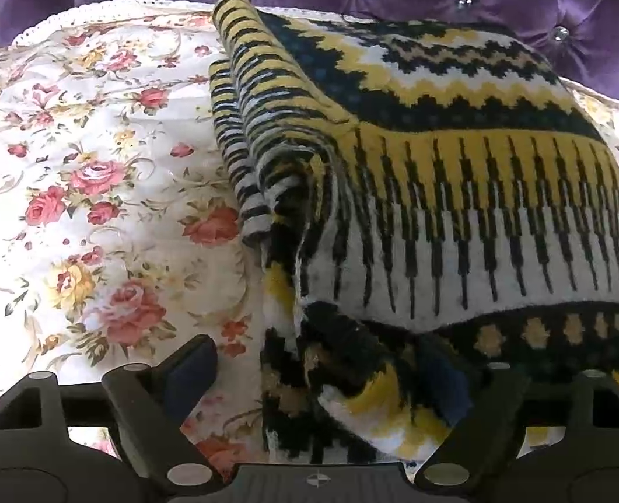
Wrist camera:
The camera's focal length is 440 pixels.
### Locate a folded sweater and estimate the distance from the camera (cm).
(462,184), 15.7 centimeters

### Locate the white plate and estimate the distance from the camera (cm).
not in this picture

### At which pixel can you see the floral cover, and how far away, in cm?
(30,184), 18.6 centimeters

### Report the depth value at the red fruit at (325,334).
not found

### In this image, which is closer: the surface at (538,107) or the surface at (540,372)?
the surface at (540,372)

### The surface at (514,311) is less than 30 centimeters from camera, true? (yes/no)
yes

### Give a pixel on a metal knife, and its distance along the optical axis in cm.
no metal knife in this image

